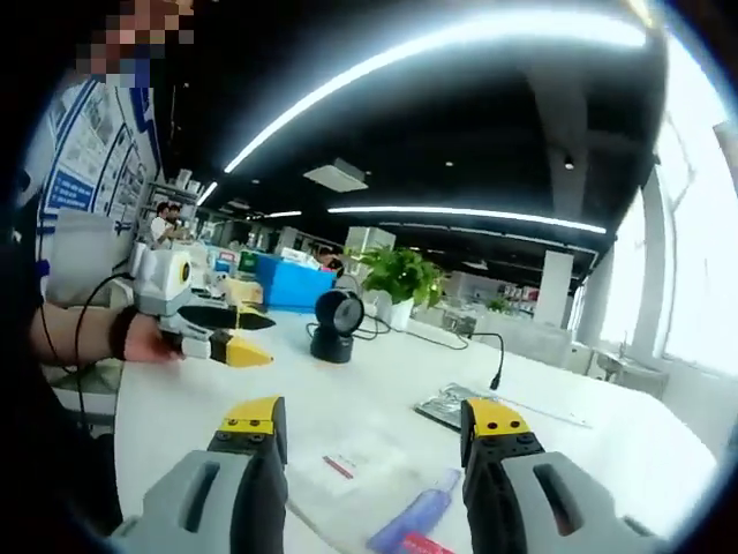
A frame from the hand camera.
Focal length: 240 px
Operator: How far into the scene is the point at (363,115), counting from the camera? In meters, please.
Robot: 2.36 meters.
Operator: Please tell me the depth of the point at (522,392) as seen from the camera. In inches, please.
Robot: 18 inches.
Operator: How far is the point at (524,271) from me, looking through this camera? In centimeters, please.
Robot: 478 centimeters.
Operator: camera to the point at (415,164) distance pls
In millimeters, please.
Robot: 3171 millimeters.
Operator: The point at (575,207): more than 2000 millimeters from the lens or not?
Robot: Yes.
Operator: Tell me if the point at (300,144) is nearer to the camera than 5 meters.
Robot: Yes.
